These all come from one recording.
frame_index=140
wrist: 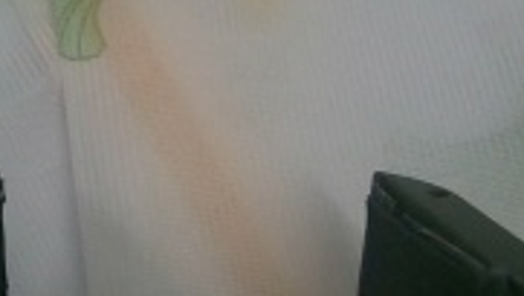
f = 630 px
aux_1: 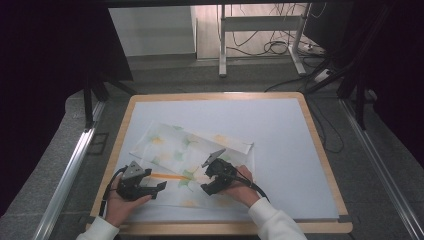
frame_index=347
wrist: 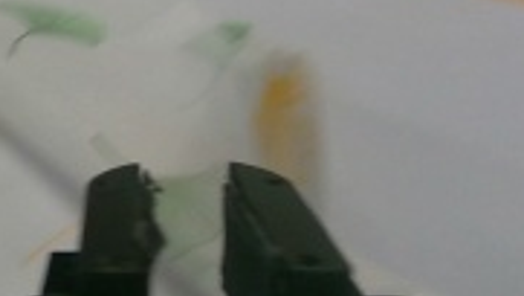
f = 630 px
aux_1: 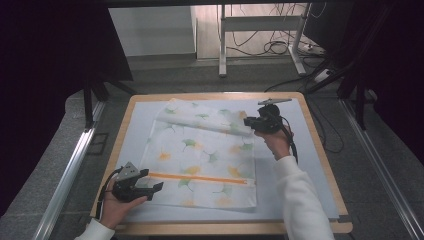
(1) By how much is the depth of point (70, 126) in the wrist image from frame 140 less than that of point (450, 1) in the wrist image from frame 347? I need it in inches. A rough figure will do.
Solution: 8 in
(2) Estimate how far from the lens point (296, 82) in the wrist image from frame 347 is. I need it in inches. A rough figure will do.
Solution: 11 in
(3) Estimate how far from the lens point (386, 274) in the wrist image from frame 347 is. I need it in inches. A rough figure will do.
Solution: 9 in
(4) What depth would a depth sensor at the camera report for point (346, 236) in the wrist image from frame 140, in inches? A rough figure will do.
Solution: 5 in
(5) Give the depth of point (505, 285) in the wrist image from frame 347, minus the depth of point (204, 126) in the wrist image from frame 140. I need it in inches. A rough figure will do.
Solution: 4 in
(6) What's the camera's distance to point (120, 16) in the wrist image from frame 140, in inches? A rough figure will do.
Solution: 5 in
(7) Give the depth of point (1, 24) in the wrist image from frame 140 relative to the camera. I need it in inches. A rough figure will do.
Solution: 5 in
